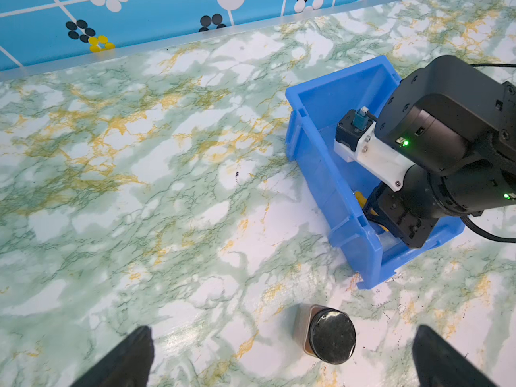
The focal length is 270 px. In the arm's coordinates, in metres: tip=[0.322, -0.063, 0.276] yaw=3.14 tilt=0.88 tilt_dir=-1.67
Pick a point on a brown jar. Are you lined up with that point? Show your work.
Brown jar: at (331, 339)
Spot straight below the gripper: (254, 318)
Offset right in the image ≈ 0.068 m
Offset up in the image ≈ -0.014 m
Image right, in the arm's axes = (cos(yaw), sin(yaw)) = (cos(3.14), sin(3.14)) = (-1.000, 0.002)
Image up, in the arm's axes = (-sin(yaw), cos(yaw)) = (-0.002, -1.000)
Move = offset right × image right + offset up × image up = 0.068 × (-1.000, 0.002) + (-0.014) × (-0.002, -1.000) = (-0.068, 0.014) m
New position = tip + move = (0.322, -0.063) + (-0.068, 0.014) = (0.254, -0.049) m
Length of the move = √((-0.068)² + 0.014²) = 0.069 m
Lined up (within 0.02 m)? 0.069 ≥ 0.02, so no
